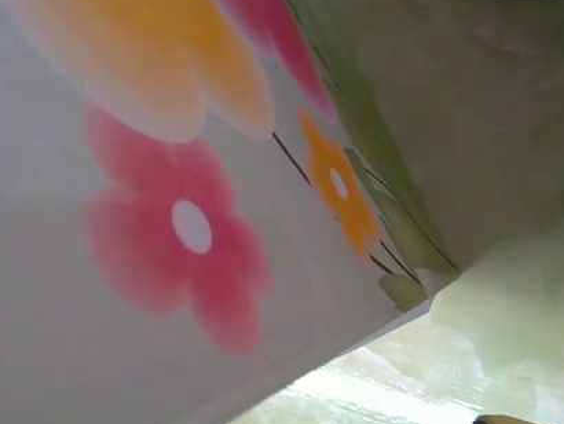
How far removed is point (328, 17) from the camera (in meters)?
0.209

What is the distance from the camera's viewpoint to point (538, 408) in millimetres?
171

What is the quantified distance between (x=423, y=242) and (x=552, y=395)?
0.066 metres

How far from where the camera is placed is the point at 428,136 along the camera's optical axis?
190mm

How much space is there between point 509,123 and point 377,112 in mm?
47

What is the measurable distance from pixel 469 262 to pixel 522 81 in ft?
0.208

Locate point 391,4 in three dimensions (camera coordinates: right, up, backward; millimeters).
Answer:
(40, 76, -198)

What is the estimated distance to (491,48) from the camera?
180 mm

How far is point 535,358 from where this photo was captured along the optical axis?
6.75 inches

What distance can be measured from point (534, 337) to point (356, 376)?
2.62 inches

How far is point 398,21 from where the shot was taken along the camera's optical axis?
7.72 inches

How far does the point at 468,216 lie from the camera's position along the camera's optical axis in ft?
0.600

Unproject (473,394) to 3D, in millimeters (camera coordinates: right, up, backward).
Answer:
(67, -64, -181)

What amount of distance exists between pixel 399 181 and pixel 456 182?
0.020 m

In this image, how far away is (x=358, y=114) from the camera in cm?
20.0

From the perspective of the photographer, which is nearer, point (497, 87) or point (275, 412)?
point (497, 87)

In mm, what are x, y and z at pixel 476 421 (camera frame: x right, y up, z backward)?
(32, -35, -85)

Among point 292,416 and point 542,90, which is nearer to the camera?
point 542,90

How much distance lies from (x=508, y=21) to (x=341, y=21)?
6.1cm

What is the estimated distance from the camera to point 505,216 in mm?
177
